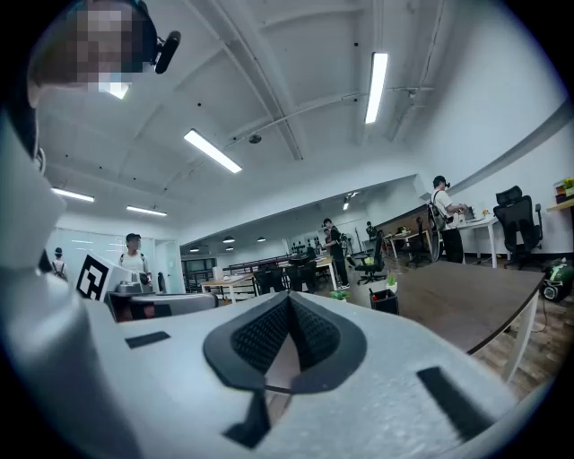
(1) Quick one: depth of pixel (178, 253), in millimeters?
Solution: 4283 millimeters or so.
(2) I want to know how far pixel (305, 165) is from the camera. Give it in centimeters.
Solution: Somewhere near 335.2 centimeters.
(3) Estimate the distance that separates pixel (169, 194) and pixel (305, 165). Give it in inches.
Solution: About 176.6 inches apart.
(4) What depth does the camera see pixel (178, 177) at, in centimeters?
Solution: 307.4 centimeters, roughly.
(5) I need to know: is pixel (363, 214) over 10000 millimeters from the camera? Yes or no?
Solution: no
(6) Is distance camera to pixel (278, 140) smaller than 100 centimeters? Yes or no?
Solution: no
